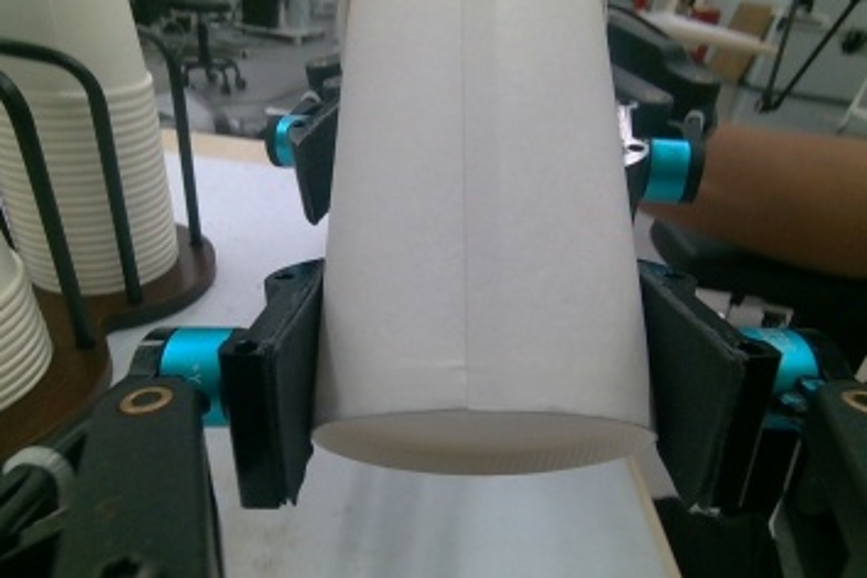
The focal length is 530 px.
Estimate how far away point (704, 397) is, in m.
0.077
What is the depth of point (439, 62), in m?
0.089
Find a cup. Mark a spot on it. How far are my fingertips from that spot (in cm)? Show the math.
Where the fingertips would meet: at (471, 328), depth ≈ 11.4 cm
Cup: at (483, 231), depth ≈ 8.1 cm
Ahead = object depth - fingertip depth = 8.1 - 11.4 = -3.3 cm
Right of the fingertips ≈ -0.1 cm
Down from the fingertips ≈ -1.7 cm
Straight-line distance = √(ahead² + right² + down²) = √((-3.3)² + (-0.1)² + (-1.7)²) = 3.7 cm
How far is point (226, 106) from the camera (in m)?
2.696
